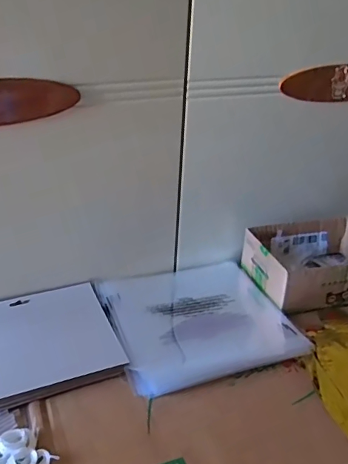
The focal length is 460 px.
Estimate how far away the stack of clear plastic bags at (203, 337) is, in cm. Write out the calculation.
Edge pixels: (130, 383), (303, 334)
Physical size ≈ 23.6 cm
Size in the image = √((303 − 130)² + (383 − 334)²) = 180 px
Distance = focal length × physical size ÷ size in the image = 460 × 23.6 ÷ 180 = 60.3 cm
